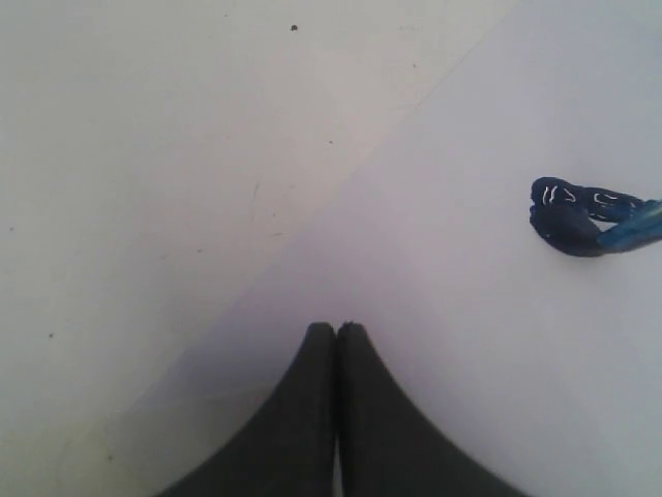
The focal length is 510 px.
**Answer this for the image: the spot at pixel (77, 420) closer to the camera than the spot at pixel (474, 332)?**
yep

**Please identify which of the spot at pixel (343, 185) and the spot at pixel (558, 42) is nearest the camera.**
I'd say the spot at pixel (343, 185).

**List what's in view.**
Dark gripper fingers, a glossy blue object, a pale surface with dark specks

**What is the distance between the camera and the spot at pixel (440, 140)?**
I'd say 19.2 cm.

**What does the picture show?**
Dark gripper fingers point over a pale, speckled surface with a glossy dark blue object at the right edge.

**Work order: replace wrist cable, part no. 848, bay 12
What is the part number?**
Part no. 848

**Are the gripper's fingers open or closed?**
They look closed, or very nearly so.

**Which of these two is further from the camera: the spot at pixel (65, 461), the point @ (486, 310)?**
The point @ (486, 310) is further away.

